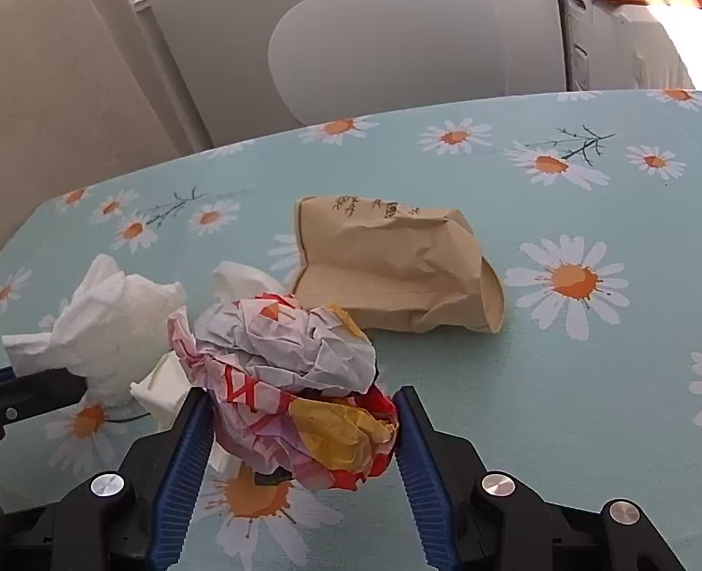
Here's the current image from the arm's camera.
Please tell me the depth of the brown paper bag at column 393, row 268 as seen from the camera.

17.4 cm

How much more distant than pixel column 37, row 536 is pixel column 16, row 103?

35.9 cm

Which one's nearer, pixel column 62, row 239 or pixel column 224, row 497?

Pixel column 224, row 497

